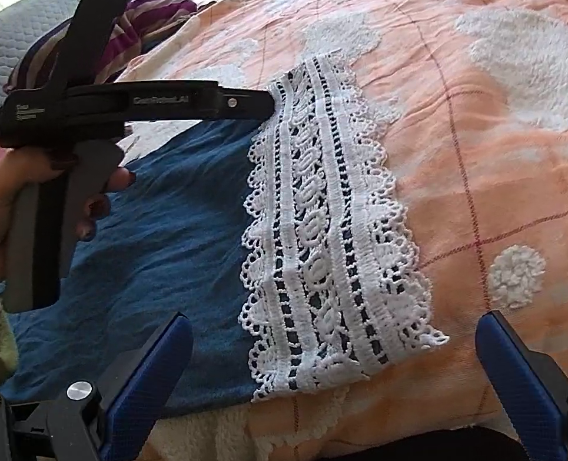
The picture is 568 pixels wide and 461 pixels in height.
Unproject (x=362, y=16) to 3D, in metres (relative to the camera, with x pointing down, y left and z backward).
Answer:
(-0.217, -0.074, -0.314)

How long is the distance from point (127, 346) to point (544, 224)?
0.642 ft

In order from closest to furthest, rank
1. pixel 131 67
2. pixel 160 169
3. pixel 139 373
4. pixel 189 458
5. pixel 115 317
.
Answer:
pixel 139 373
pixel 189 458
pixel 115 317
pixel 160 169
pixel 131 67

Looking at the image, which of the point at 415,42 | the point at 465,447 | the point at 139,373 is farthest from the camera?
the point at 415,42

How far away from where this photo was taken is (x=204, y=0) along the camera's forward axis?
3.520 feet

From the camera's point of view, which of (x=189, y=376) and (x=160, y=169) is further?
(x=160, y=169)

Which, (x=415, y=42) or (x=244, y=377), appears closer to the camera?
(x=244, y=377)

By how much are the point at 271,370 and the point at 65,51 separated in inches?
7.15

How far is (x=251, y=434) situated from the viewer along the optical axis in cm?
13.2

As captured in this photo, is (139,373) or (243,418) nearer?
(139,373)

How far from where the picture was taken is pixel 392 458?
120mm

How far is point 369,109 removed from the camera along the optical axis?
7.71 inches

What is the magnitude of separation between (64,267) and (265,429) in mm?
155

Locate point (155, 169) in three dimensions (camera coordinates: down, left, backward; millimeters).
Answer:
(-47, 103, -270)

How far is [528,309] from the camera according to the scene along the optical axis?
9.7 centimetres

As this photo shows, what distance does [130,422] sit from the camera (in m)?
0.07

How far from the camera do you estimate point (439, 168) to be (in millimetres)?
136

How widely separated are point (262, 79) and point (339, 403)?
312mm

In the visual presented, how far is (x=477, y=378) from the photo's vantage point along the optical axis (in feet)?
0.34

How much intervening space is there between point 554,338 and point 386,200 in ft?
0.27

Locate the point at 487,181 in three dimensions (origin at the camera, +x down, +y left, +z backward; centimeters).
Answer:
(-1.9, -7.7, -12.1)

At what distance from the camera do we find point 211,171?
215mm

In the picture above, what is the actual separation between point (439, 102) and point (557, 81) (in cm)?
6.8
